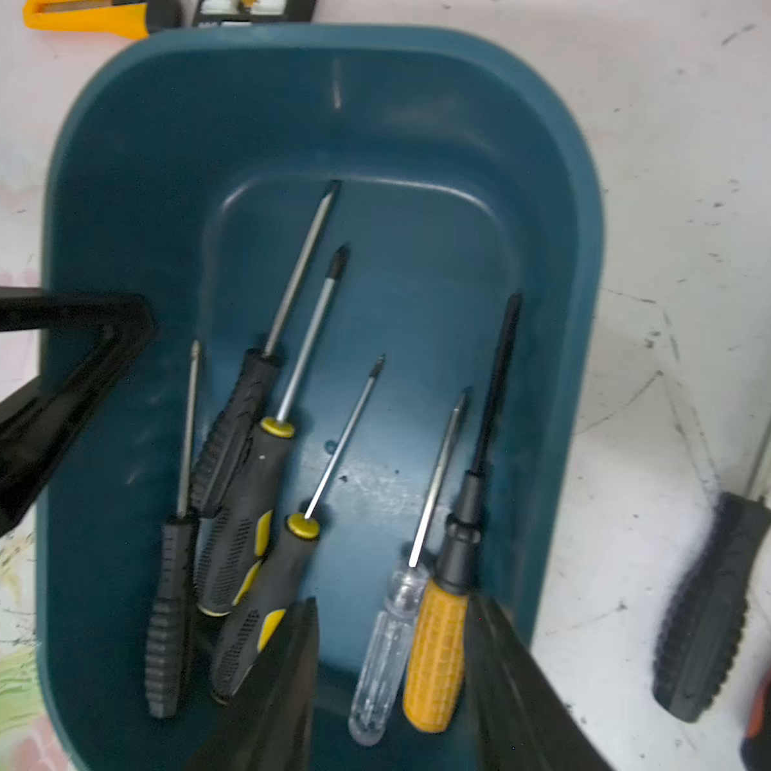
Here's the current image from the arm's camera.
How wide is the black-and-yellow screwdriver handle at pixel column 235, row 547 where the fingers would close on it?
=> Best guess: 0.023 metres.
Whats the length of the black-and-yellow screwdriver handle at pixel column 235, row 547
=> 0.087 metres end to end.
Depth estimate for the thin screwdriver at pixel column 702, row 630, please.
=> It's roughly 0.143 metres from the lens.
